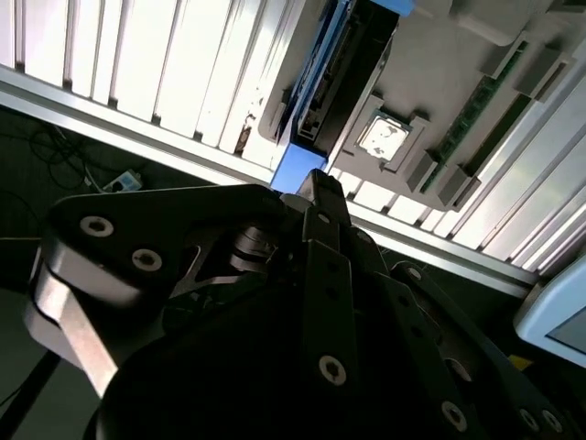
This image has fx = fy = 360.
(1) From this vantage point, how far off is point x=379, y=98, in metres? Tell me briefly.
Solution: The depth of point x=379, y=98 is 0.296 m.
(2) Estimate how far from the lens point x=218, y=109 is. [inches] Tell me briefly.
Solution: Point x=218, y=109 is at a depth of 12.8 in.
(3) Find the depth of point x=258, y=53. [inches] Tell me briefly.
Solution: In camera coordinates, point x=258, y=53 has a depth of 11.8 in.
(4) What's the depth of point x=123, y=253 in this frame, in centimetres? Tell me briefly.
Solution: The camera is separated from point x=123, y=253 by 7.2 cm.
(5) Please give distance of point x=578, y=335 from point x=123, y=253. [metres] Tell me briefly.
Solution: The Euclidean distance from point x=578, y=335 to point x=123, y=253 measures 0.519 m.
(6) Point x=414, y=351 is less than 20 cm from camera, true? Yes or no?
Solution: Yes
